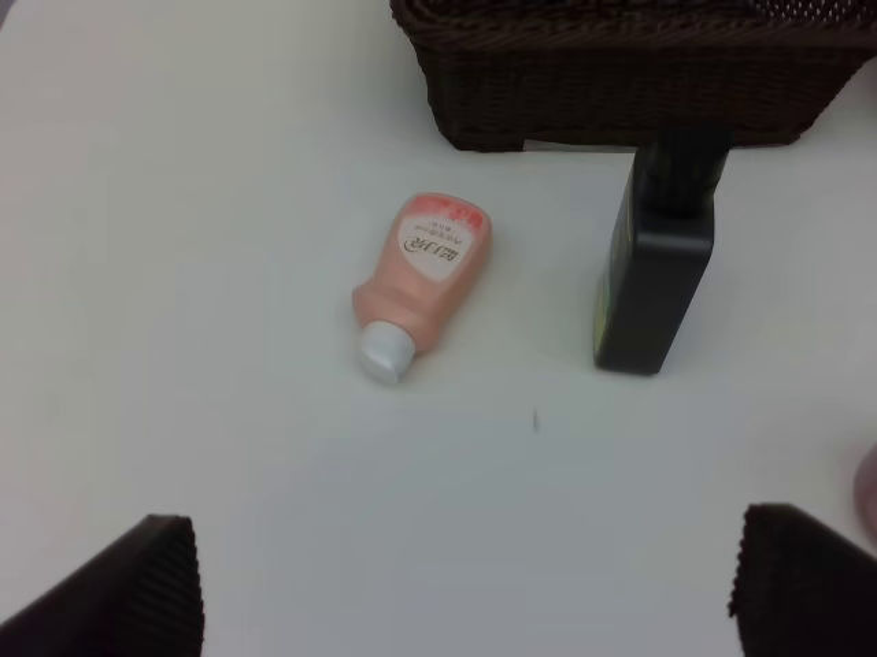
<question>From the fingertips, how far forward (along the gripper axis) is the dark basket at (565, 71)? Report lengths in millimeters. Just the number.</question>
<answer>386</answer>
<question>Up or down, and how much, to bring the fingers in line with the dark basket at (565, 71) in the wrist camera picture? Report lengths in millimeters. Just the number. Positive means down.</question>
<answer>-28</answer>
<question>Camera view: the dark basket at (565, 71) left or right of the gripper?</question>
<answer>right</answer>
